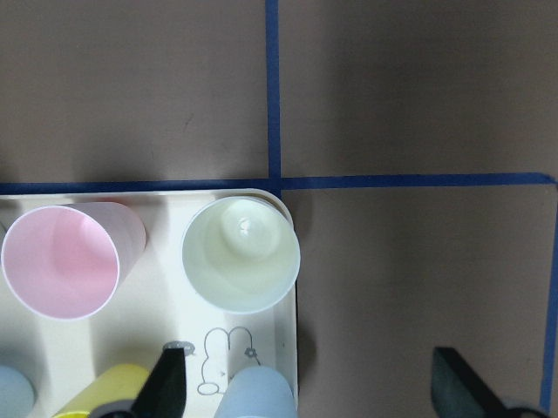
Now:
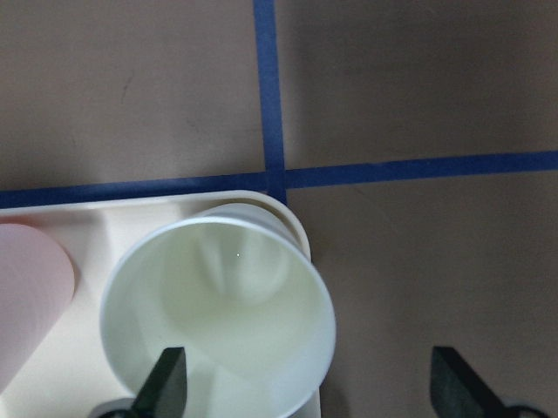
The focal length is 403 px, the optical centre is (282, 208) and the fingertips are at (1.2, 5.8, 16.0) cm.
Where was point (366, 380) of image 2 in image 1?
[328, 319]
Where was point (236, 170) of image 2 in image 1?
[251, 176]
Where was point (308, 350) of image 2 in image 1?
[284, 279]
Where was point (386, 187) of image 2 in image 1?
[343, 192]
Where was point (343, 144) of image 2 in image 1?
[317, 164]
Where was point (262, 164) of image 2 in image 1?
[267, 173]
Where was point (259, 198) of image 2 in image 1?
[264, 194]
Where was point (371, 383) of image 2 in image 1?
[331, 321]
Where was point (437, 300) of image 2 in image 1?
[375, 266]
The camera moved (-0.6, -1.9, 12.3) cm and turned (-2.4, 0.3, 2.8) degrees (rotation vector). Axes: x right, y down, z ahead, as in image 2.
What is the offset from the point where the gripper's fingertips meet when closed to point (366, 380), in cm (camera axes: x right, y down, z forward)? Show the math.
Match in image 1: (328, 319)
Lens distortion: small
Without the rotation = (328, 319) rotated by (2.4, -0.3, -2.8) degrees = (330, 299)
Parallax in y = 299 - 380 = -81 px
Pixels from centre = 299 - 208 = 91 px
Depth = (focal length * move down - pixels from centre * move ahead) / parallax = (403 * (-1.9) - 91 * 12.3) / (-81) = (-765.7 - 1119.3) / (-81) = -1885 / (-81) = 23.3 cm
Right of the camera = (x - centre x) * depth / focal length = (366 - 282) * 23.3 / 403 = 4.9 cm
Down from the camera = (y - centre y) * depth / focal length = (380 - 208) * 23.3 / 403 = 9.9 cm
From the fingertips = (right, down, depth) - fingertips = (4.9, 9.9, 23.3) - (1.2, 5.8, 16.0) = (3.7, 4.1, 7.3) cm
Between the fingers? no
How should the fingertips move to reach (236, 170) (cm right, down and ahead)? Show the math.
Match in image 1: (251, 176)
Lens distortion: small, but the parallax is too slight for a reliable depth
Estimated depth ~ 20.3 cm
Right of the camera = (x - centre x) * depth / focal length = (236 - 282) * 20.3 / 403 = -2.3 cm
Down from the camera = (y - centre y) * depth / focal length = (170 - 208) * 20.3 / 403 = -1.9 cm
From the fingertips = (right, down, depth) - fingertips = (-2.3, -1.9, 20.3) - (1.2, 5.8, 16.0) = (-3.5, -7.7, 4.3) cm
Between the fingers? no
